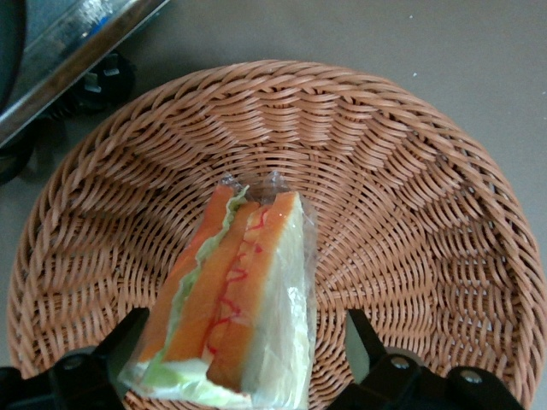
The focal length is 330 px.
How far is the sandwich at column 232, row 300 from the tool's pointing line, up or down, in the wrist camera image?

That's 3 centimetres up, gripper frame.

